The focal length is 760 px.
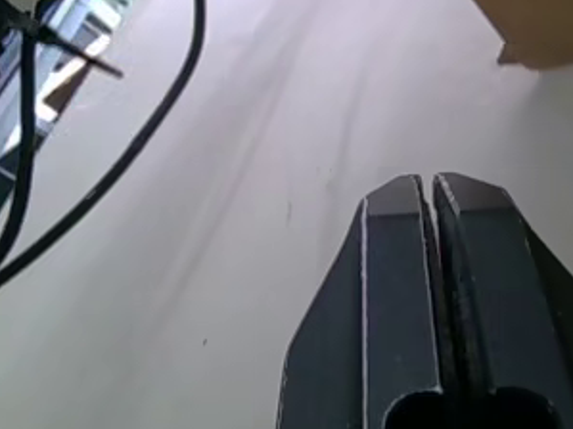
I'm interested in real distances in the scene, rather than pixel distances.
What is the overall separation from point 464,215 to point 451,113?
0.17 m

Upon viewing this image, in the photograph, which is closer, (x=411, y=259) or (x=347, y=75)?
(x=411, y=259)

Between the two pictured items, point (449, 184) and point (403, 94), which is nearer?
point (449, 184)

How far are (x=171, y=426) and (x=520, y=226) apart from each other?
0.753 feet

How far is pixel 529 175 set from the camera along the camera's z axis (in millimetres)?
204

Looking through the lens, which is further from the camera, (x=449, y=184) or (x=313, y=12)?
(x=313, y=12)

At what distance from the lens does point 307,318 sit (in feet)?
0.24

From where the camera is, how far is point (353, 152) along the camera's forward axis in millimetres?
279

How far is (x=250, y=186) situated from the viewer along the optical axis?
1.081ft

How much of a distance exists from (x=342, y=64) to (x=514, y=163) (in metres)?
0.13

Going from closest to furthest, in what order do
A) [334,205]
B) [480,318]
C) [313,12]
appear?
[480,318], [334,205], [313,12]

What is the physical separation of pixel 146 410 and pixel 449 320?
250 mm

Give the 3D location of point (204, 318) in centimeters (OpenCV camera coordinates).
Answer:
(-3.1, 4.0, 30.4)

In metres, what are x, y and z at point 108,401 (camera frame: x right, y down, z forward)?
(-0.072, 0.076, 0.330)

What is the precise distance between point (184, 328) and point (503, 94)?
159 mm

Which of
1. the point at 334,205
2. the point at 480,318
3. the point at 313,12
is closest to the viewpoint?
the point at 480,318

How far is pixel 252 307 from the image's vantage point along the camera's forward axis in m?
0.28

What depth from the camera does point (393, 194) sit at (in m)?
0.08

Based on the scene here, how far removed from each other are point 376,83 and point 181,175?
13.8 cm

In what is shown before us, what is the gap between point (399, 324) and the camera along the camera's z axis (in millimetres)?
67

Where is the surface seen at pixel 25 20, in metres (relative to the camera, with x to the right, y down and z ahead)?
(-0.091, -0.069, 0.272)

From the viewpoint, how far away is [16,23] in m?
0.27

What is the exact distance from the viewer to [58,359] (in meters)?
0.39
